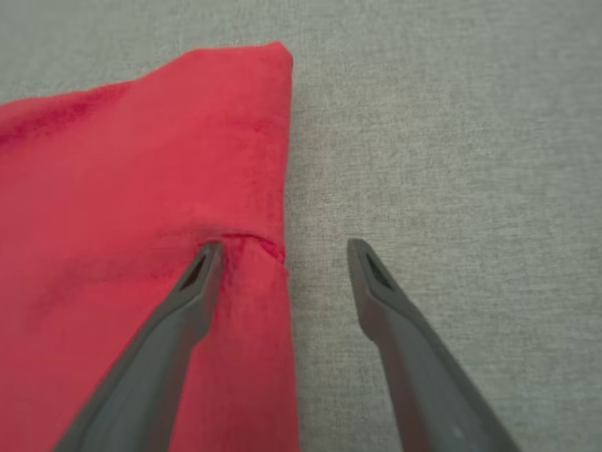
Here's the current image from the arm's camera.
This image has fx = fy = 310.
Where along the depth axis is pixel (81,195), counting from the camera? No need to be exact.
around 12 cm

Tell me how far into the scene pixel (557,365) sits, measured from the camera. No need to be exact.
around 11 cm

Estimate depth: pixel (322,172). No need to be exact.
around 14 cm

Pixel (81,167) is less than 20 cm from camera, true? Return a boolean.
true

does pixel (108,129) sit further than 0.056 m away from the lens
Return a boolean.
true

